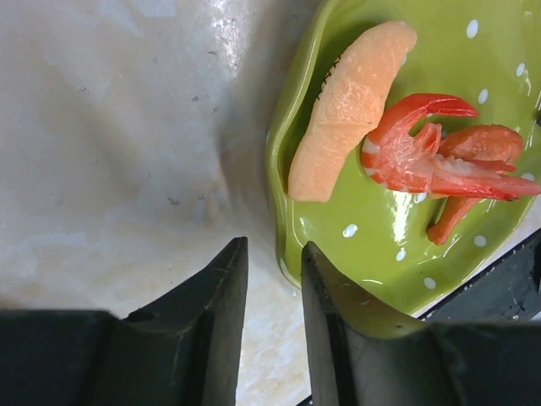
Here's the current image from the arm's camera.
Query: Figure out the length of the salmon slice near column 348, row 106. I need it in mm. Answer in a sentence.
Result: Measured along its longest side, the salmon slice near column 348, row 106 is about 74 mm.
Query: Roughly how far is the shrimp near column 403, row 162 from the green plate near column 520, row 61 in the actual scene in mm? Answer in a sentence.
Result: Going straight from the shrimp near column 403, row 162 to the green plate near column 520, row 61 covers 99 mm.
Query: Which one's further back, the shrimp near column 403, row 162 or the green plate near column 520, row 61? Answer in a sentence.
Result: As for the shrimp near column 403, row 162 and the green plate near column 520, row 61, the farther away is the green plate.
